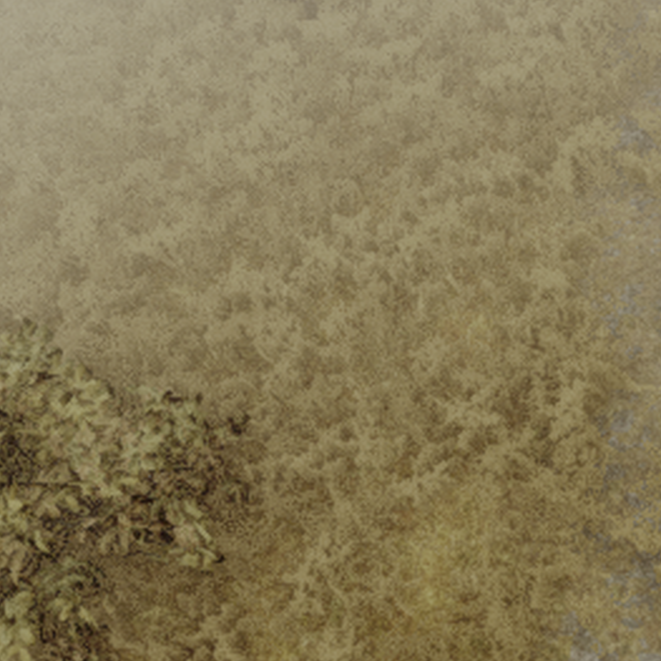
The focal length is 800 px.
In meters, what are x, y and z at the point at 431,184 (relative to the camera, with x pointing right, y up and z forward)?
(1.07, 1.52, 8.41)

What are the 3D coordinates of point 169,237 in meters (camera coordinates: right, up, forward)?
(-1.59, 0.92, 8.14)

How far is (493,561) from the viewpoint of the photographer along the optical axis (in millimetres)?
5991

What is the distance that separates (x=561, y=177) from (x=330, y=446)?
3318mm

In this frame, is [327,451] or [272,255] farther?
[272,255]

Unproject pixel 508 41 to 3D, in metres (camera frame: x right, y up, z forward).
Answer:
(2.01, 3.21, 8.97)

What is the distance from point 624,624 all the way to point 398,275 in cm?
364

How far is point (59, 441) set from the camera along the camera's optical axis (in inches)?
221

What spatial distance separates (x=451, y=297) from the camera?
24.6 ft

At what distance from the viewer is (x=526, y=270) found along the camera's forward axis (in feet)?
23.1

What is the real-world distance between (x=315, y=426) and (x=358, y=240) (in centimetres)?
197

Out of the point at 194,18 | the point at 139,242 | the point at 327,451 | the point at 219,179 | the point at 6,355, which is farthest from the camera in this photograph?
the point at 194,18

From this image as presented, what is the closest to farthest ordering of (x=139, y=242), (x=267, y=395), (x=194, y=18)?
(x=267, y=395)
(x=139, y=242)
(x=194, y=18)

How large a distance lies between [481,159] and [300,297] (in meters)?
2.27

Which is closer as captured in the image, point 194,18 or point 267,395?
point 267,395

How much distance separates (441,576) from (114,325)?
3734 mm

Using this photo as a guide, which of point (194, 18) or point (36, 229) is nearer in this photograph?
point (36, 229)

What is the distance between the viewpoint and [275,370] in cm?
714

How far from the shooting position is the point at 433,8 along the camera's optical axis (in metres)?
9.31

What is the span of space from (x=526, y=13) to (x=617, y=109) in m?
2.00

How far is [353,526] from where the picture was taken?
20.2 ft

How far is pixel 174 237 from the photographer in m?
8.69

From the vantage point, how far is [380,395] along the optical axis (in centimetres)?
696
